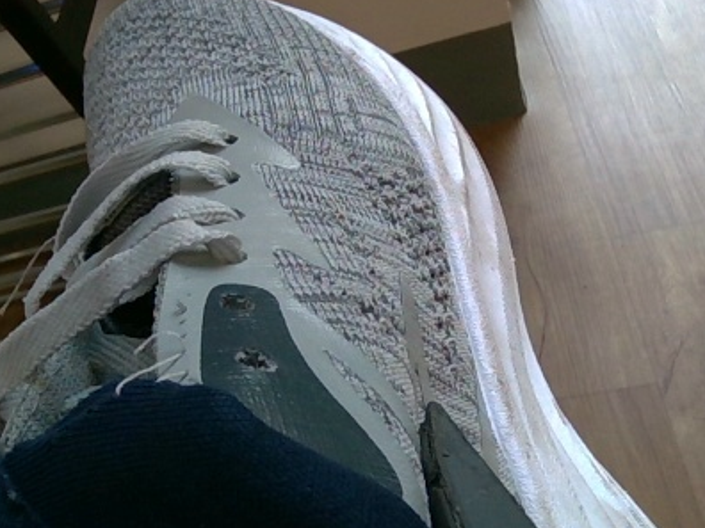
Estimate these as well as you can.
[request] What is the depth value of the spot at pixel (445, 297)?
[reply] 13.2 centimetres
[request] Estimate how far from the lens the spot at pixel (583, 246) is.
[reply] 68.7 centimetres
[request] Depth to the spot at pixel (394, 272), please.
[reply] 12.5 centimetres
[request] Estimate the distance from the camera to the spot at pixel (143, 288).
[reply] 10.3 centimetres
[request] Distance of the spot at pixel (613, 29) from camera < 40 centimetres? True or false?
[reply] False
[request] how far away is the spot at pixel (394, 424) from the camera in this shot
[reply] 8.4 centimetres
[request] What's the length of the vector from the spot at pixel (394, 272) to the spot at pixel (583, 246)?
[reply] 60.2 centimetres
[request] Work out how far the spot at pixel (246, 475) is from the camera's viewpoint.
[reply] 6.7 centimetres
